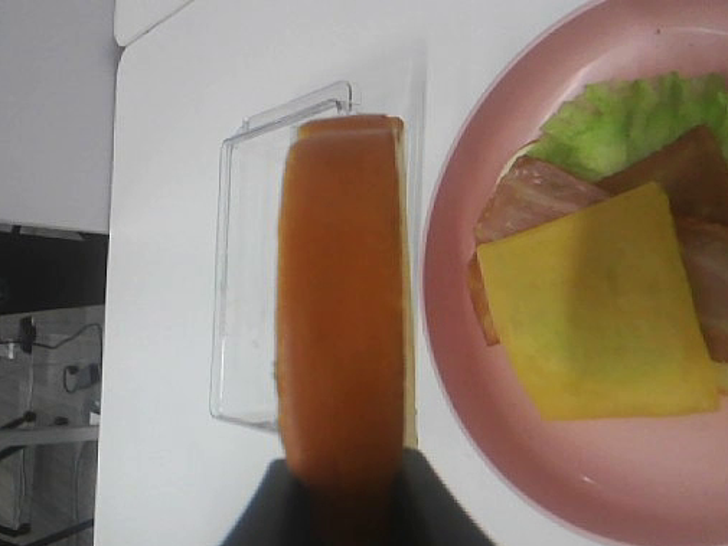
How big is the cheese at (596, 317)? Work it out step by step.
Physical size ~ 7.9 cm
Edges: (568, 215), (623, 415)
Apparent size = sqrt((623 - 568)**2 + (415 - 215)**2) = 207 px
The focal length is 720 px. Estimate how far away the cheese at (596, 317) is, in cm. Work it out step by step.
Depth = focal length * physical size / apparent size = 720 * 7.9 / 207 = 27.5 cm
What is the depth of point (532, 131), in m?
0.332
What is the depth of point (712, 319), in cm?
23.7
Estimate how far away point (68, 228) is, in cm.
76.5
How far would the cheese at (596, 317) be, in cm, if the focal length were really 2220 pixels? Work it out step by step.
Depth = focal length * physical size / apparent size = 2220 * 7.9 / 207 = 84.7 cm
